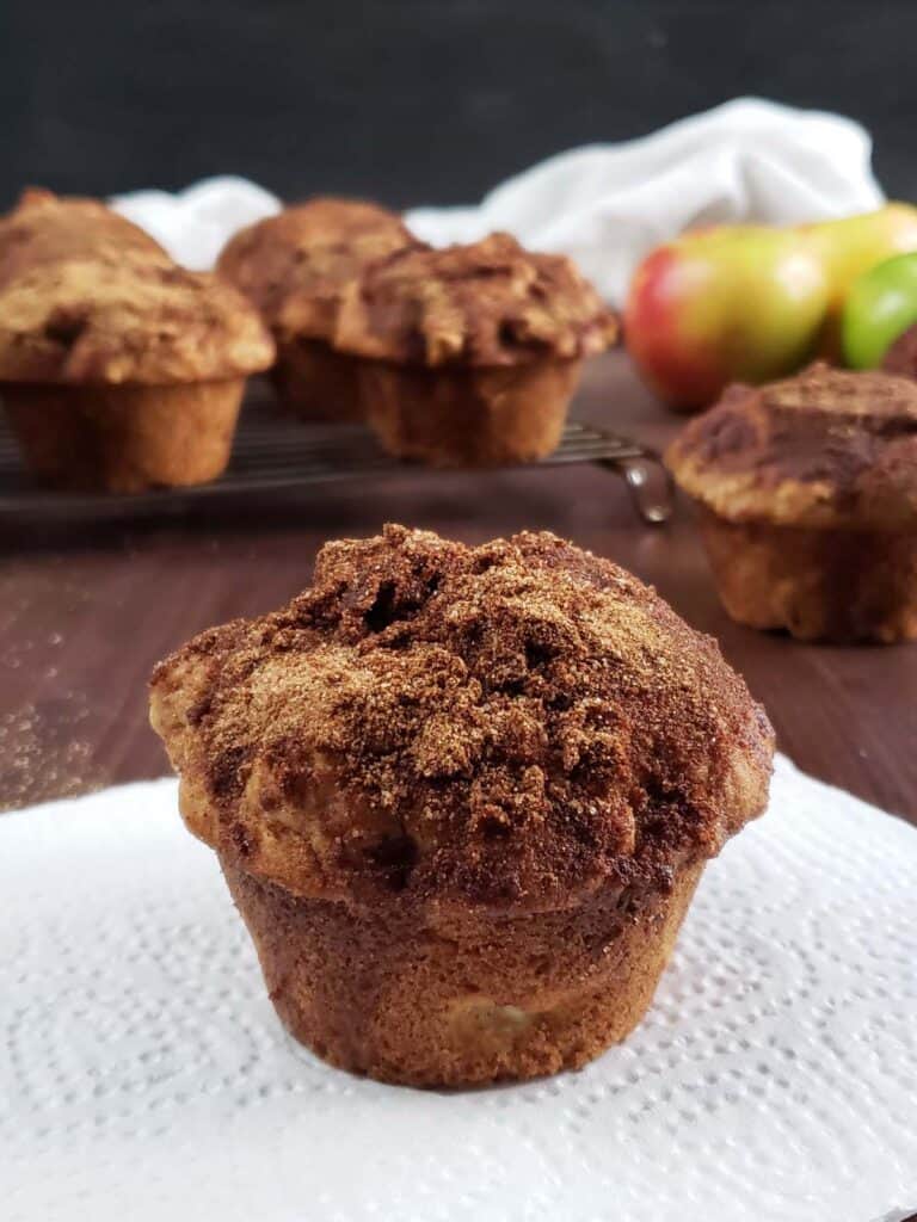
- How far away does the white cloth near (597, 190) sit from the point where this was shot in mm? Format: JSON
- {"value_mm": 821}
